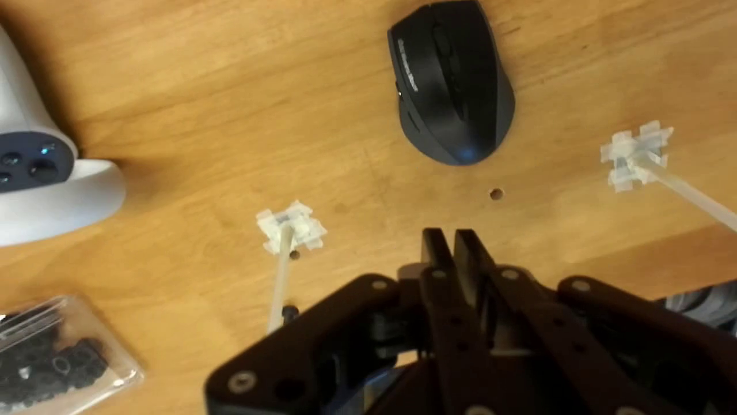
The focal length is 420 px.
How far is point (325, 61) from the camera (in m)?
0.26
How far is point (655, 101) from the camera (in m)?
0.28
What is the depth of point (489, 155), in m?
0.27
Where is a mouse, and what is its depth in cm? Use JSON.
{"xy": [454, 86], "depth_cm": 23.3}
